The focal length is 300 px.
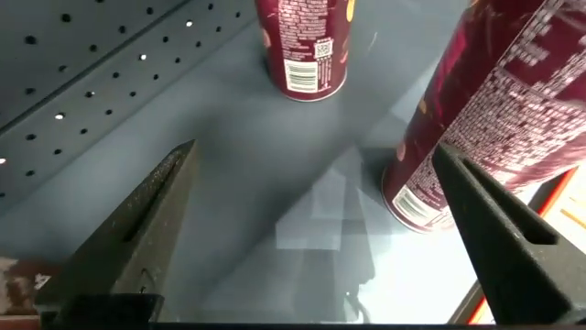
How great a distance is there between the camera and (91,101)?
23.3cm

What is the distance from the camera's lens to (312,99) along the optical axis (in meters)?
0.255

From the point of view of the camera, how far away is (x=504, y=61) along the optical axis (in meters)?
0.089

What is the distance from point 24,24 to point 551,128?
26.7 cm

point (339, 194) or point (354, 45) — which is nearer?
point (339, 194)

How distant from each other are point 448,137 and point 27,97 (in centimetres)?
26.0

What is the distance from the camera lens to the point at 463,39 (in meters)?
0.102

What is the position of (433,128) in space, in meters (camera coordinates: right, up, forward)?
(0.064, 0.018, 0.135)

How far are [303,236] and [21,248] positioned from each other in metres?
0.210

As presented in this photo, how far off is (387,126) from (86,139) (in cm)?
25.1

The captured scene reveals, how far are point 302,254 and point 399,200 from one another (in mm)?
74

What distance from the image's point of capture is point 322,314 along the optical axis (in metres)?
0.188

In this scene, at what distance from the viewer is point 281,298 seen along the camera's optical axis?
19.4 centimetres

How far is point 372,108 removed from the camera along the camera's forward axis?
0.825ft

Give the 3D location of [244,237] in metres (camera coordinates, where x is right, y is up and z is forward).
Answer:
(-0.034, -0.050, 0.212)

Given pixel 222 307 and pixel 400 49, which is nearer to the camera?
pixel 222 307

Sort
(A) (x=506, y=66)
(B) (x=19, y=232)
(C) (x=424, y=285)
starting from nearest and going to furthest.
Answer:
(A) (x=506, y=66) < (C) (x=424, y=285) < (B) (x=19, y=232)

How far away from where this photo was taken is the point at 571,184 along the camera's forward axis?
21.9 cm

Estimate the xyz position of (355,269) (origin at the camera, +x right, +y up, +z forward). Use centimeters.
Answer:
(4.2, -6.7, 19.9)

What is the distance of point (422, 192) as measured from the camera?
0.544ft

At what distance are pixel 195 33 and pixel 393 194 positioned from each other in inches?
8.51

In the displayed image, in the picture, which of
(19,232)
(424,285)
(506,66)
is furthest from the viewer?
(19,232)

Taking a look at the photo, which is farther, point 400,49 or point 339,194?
point 400,49
